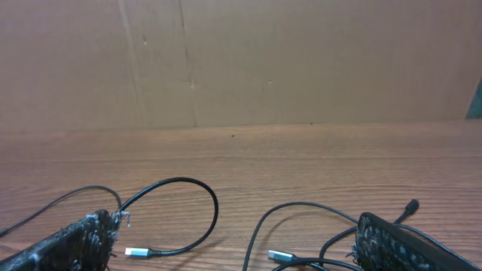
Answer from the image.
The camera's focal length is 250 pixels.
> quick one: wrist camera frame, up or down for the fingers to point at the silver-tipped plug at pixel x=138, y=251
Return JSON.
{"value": "down"}
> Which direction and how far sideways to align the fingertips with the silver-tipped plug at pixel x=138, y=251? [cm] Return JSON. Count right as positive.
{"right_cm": -12.3}
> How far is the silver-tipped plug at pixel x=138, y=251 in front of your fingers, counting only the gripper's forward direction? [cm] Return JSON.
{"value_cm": 13.9}
